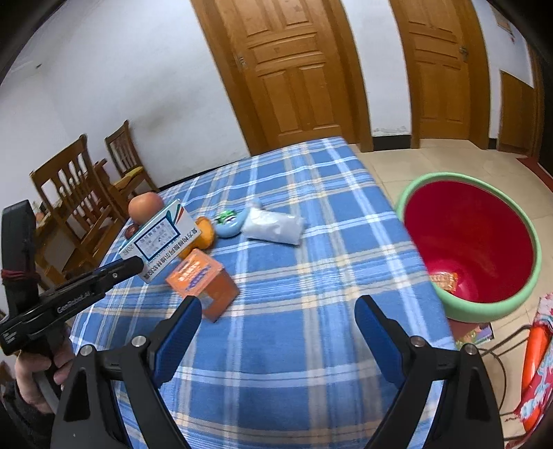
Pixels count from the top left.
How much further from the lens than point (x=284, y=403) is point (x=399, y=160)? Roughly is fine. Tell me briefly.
Point (x=399, y=160) sits 1173mm further back.
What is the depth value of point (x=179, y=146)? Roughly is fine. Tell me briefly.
That's 1572mm.
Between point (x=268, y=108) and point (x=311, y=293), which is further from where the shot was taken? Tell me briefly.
That's point (x=268, y=108).
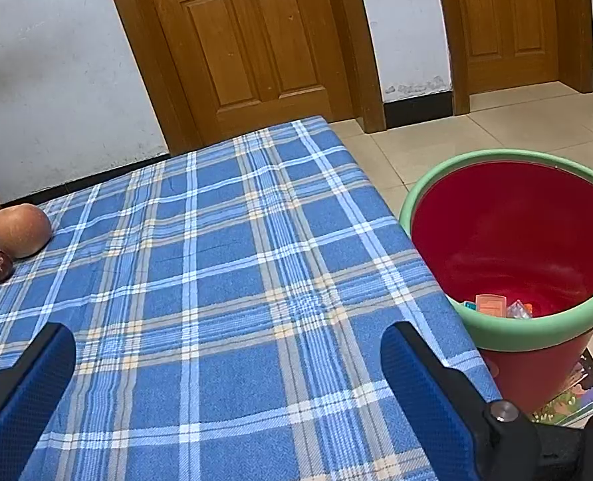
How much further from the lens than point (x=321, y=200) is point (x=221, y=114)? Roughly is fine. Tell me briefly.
Point (x=221, y=114) sits 1520mm further back.
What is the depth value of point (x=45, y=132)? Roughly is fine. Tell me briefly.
That's 1608mm.
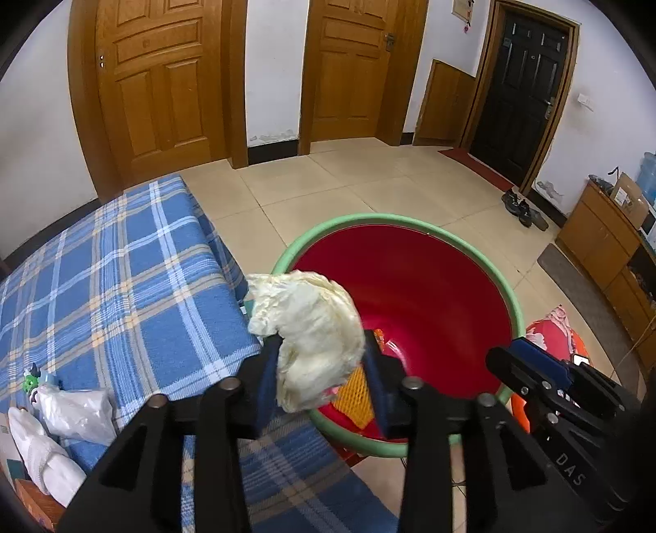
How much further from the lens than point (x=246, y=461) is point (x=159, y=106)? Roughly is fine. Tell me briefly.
Point (x=159, y=106) sits 922mm further back.
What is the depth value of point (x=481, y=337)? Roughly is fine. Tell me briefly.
That's 240mm.
